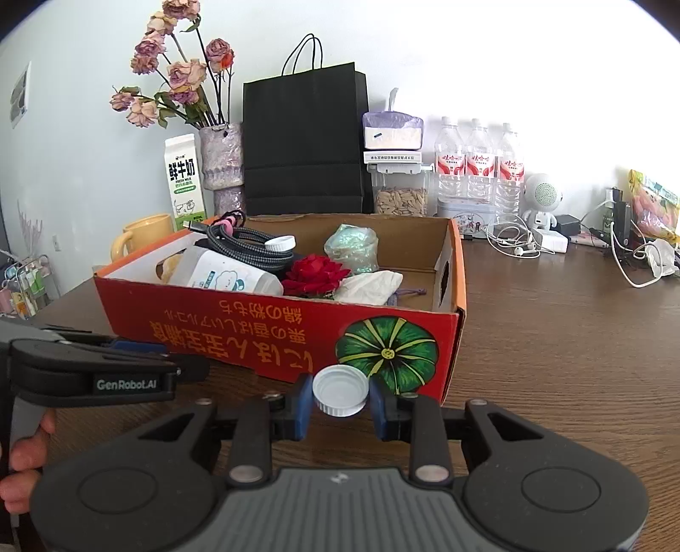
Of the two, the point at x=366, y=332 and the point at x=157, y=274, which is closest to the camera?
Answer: The point at x=366, y=332
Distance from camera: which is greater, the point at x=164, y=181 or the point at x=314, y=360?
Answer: The point at x=164, y=181
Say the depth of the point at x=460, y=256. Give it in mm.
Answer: 226mm
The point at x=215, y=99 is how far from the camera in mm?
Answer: 589mm
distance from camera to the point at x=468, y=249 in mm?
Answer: 471mm
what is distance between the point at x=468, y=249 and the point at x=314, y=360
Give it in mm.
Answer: 375mm
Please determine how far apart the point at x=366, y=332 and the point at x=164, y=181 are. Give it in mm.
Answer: 917mm
